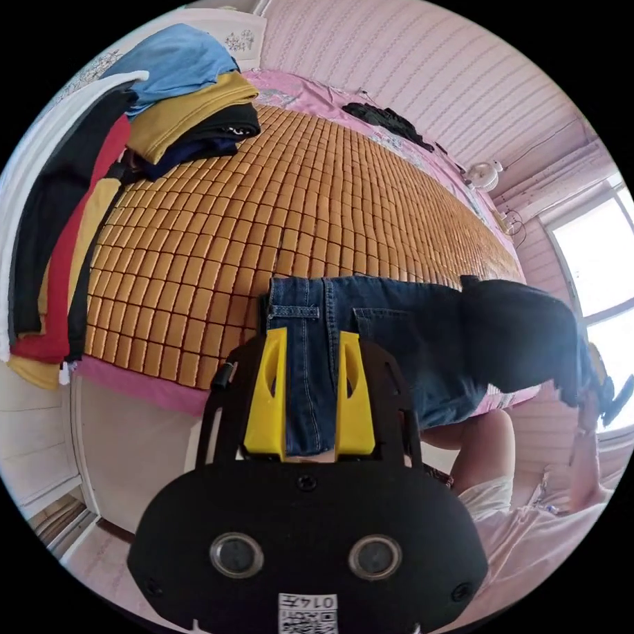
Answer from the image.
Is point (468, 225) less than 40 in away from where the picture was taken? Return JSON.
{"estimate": true}
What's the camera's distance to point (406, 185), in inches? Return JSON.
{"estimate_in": 20.0}
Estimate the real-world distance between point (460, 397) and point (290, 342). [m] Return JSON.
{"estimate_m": 0.324}
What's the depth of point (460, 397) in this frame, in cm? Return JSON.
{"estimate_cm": 28.1}
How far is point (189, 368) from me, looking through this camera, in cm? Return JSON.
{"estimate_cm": 19.8}
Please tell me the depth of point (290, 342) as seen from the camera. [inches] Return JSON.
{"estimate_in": 8.6}
